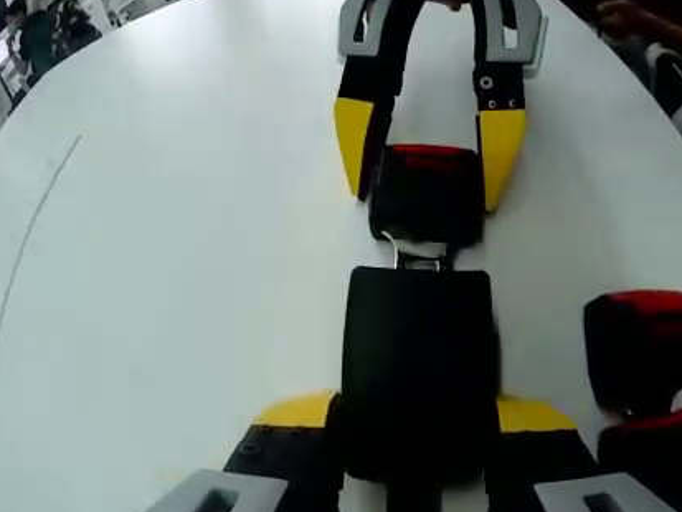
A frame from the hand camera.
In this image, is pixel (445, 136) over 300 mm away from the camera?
No.
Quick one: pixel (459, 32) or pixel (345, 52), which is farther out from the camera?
Pixel (459, 32).
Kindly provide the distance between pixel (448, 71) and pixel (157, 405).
About 280 mm.
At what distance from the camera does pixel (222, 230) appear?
About 183 mm.
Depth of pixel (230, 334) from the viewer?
About 154 mm.
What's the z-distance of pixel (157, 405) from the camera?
About 142 mm.
